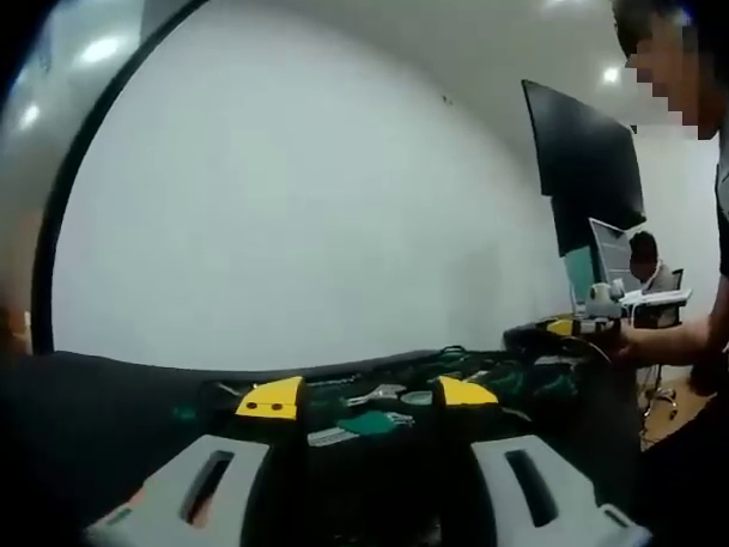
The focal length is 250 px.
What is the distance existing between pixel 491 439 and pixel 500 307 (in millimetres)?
1383

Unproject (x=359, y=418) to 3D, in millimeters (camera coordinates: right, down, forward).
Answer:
(-5, 142, 221)

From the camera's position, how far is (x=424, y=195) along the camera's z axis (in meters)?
1.009

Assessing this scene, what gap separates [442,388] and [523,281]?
67.00 inches

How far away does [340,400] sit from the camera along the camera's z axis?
0.908ft

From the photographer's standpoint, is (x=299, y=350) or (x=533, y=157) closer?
(x=299, y=350)

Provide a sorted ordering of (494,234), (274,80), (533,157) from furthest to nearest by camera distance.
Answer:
(533,157) > (494,234) > (274,80)

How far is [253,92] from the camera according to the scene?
2.066ft

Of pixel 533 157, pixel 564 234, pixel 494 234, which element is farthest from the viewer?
pixel 533 157

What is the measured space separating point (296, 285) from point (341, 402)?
43.1 cm

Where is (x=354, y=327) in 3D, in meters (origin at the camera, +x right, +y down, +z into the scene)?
(-0.028, 0.158, 0.736)

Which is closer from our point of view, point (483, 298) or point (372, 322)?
point (372, 322)

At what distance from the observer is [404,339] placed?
2.753ft

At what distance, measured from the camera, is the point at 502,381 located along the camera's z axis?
0.977 feet

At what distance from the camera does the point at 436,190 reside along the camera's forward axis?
1.058 meters

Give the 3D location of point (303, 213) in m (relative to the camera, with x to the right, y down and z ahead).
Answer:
(-0.173, -0.169, 0.694)

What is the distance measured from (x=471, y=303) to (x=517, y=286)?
562mm

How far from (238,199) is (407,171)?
26.70 inches

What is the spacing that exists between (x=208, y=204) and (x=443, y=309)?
35.00 inches

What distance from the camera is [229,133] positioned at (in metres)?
0.580

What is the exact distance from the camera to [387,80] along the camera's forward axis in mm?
1052

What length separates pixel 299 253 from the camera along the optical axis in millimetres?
672

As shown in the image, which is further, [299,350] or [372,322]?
[372,322]
